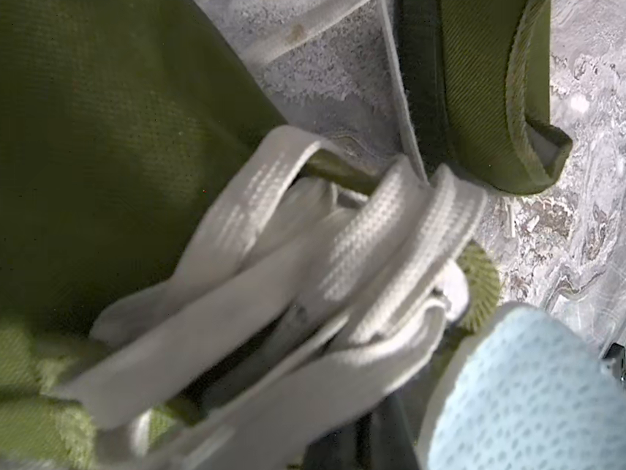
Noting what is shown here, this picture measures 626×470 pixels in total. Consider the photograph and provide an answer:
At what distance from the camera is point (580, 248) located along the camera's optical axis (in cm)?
37.3

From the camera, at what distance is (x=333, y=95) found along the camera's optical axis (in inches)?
7.50

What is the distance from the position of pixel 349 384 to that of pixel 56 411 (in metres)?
0.060

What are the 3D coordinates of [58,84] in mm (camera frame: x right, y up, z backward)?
(-51, 29, -101)

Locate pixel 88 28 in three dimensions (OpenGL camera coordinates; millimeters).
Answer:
(-47, 41, -102)

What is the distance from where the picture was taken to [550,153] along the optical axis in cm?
20.2

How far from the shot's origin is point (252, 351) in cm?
9.6

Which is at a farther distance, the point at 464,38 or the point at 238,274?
the point at 464,38

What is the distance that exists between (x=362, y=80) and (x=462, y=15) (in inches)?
1.97

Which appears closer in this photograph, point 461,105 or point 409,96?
point 461,105

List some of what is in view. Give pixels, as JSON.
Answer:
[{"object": "white laces", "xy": [281, 267]}]

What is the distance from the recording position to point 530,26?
15.4 cm

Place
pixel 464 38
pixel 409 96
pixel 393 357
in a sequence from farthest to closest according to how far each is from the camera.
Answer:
pixel 409 96, pixel 464 38, pixel 393 357

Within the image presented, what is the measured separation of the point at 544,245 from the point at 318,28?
0.239m

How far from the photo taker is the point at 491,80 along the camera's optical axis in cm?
16.7

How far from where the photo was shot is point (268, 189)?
98 mm

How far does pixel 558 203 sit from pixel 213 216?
0.306m

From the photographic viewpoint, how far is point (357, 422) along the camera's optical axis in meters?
0.088
